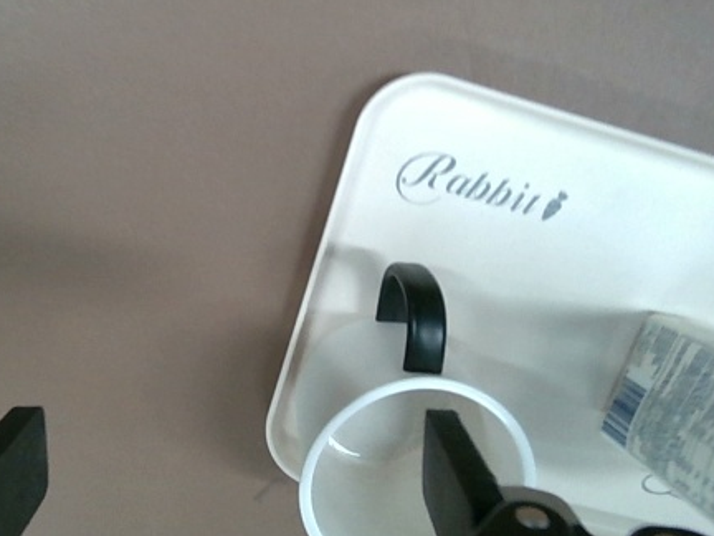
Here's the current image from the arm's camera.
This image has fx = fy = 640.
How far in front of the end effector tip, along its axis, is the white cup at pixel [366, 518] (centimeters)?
About 12.4 centimeters.
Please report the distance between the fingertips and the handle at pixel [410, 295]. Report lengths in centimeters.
About 12.2 centimeters.
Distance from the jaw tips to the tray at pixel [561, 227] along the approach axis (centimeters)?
About 16.6 centimeters.
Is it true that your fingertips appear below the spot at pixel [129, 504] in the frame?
Nope.
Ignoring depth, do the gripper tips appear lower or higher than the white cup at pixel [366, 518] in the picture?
Higher.
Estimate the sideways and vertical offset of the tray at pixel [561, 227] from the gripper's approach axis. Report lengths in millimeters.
157 millimeters to the right, 35 millimeters up.
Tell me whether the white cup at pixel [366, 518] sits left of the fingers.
Nope.
